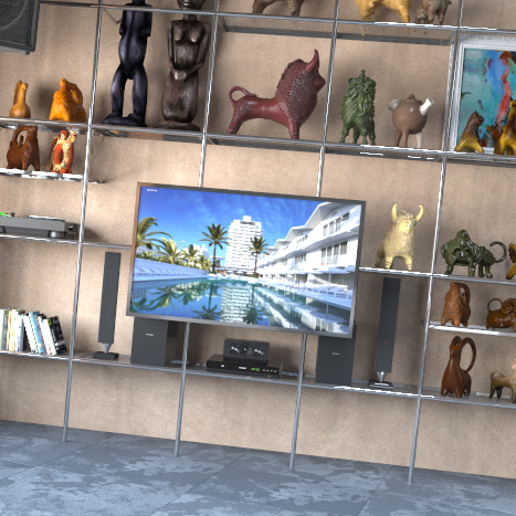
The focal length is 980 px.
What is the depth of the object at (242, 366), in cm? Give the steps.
Edges: (206, 361), (280, 372)
True size ≈ 37.2 cm
Size in pixels = √((280 - 206)² + (372 - 361)²) = 75 px
Depth = focal length × true size / size in pixels = 980 × 37.2 / 75 = 486.1 cm
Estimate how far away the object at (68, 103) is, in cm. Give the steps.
Edges: (65, 78), (65, 121)
True size ≈ 21.6 cm
Size in pixels = 121 - 78 = 43 px
Depth = focal length × true size / size in pixels = 980 × 21.6 / 43 = 492.3 cm
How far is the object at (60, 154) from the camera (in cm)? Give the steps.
Edges: (66, 129), (59, 173)
True size ≈ 22.2 cm
Size in pixels = √((66 - 59)² + (173 - 129)²) = 45 px
Depth = focal length × true size / size in pixels = 980 × 22.2 / 45 = 483.5 cm
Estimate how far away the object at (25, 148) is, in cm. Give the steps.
Edges: (23, 125), (23, 170)
True size ≈ 22.5 cm
Size in pixels = 170 - 125 = 45 px
Depth = focal length × true size / size in pixels = 980 × 22.5 / 45 = 490.0 cm
